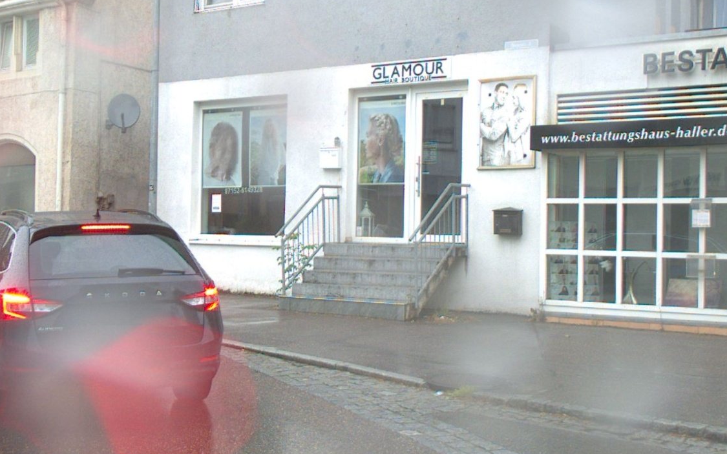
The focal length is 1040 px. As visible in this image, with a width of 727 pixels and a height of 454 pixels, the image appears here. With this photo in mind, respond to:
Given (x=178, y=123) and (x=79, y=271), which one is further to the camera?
(x=178, y=123)

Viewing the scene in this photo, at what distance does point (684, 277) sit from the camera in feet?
50.1

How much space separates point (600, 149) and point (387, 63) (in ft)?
12.5

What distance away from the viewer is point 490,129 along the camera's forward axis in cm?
1538

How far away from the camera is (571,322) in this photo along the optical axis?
14.2 meters

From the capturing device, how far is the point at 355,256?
628 inches

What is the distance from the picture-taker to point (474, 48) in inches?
612

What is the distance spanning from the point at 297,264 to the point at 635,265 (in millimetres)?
5470

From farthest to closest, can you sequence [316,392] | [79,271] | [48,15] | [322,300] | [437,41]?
[48,15] → [437,41] → [322,300] → [316,392] → [79,271]

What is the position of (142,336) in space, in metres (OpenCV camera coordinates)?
(-1.53, 0.72, 7.18)

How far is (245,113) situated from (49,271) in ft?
37.7

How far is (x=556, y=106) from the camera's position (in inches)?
588

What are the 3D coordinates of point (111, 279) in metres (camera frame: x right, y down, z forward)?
(-1.74, 0.35, 7.11)

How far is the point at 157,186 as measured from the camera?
1866 centimetres

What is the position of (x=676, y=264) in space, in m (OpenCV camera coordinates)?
(4.49, 0.51, 15.32)

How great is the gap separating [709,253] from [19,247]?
363 inches

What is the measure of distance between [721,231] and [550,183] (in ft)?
7.47

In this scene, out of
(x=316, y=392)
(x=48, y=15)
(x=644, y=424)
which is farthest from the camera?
(x=48, y=15)

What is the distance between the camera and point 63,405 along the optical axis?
6.95m

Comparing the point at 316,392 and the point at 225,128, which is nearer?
the point at 316,392

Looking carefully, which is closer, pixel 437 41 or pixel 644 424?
pixel 644 424

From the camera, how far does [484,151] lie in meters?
15.4

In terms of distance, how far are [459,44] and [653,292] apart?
14.5ft
